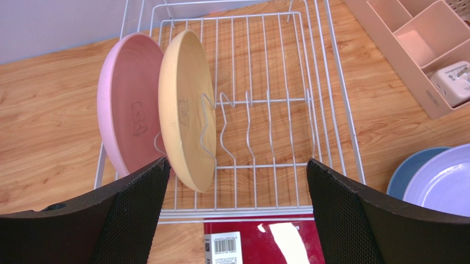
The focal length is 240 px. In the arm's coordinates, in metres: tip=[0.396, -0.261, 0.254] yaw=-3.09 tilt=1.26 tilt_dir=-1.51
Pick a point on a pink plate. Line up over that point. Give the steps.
Pink plate: pixel (127, 118)
Going straight down, the gripper lands at: (243, 204)
Gap right in the image: about -0.135 m
Gap up in the image: about 0.084 m
Image right, in the arm's axes = (cos(yaw), sin(yaw)) = (cos(-3.09), sin(-3.09)) = (-0.999, -0.052)
Image up, in the arm's axes = (-sin(yaw), cos(yaw)) = (0.052, -0.999)
Move = gap right * image right + gap up * image up = -0.135 * (-0.999, -0.052) + 0.084 * (0.052, -0.999) = (0.139, -0.077) m
Target = tip + move = (0.396, -0.261) + (0.139, -0.077) = (0.535, -0.338) m
Length of the move = sqrt(0.139^2 + (-0.077)^2) = 0.159 m
Already lined up (within 0.02 m)? 0.159 >= 0.02, so no
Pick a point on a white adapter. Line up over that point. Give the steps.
White adapter: pixel (455, 82)
Going straight down, the gripper lands at: (243, 204)
Gap right in the image: about 0.323 m
Gap up in the image: about 0.172 m
Image right, in the arm's axes = (cos(yaw), sin(yaw)) = (cos(-3.09), sin(-3.09)) = (-0.999, -0.052)
Image up, in the arm's axes = (-sin(yaw), cos(yaw)) = (0.052, -0.999)
Move = gap right * image right + gap up * image up = 0.323 * (-0.999, -0.052) + 0.172 * (0.052, -0.999) = (-0.314, -0.189) m
Target = tip + move = (0.396, -0.261) + (-0.314, -0.189) = (0.082, -0.450) m
Length of the move = sqrt((-0.314)^2 + (-0.189)^2) = 0.366 m
Already lined up (within 0.02 m)? 0.366 >= 0.02, so no
